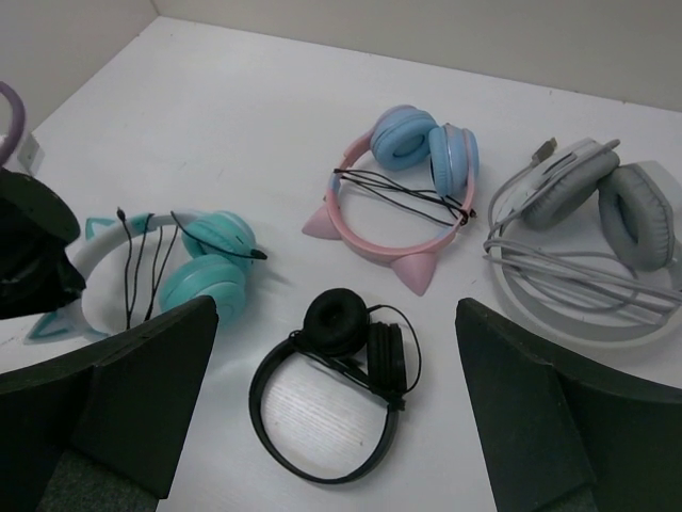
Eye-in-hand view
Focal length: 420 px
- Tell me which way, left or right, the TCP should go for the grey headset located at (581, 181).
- Right.
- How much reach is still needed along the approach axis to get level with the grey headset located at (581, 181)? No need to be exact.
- 24cm.
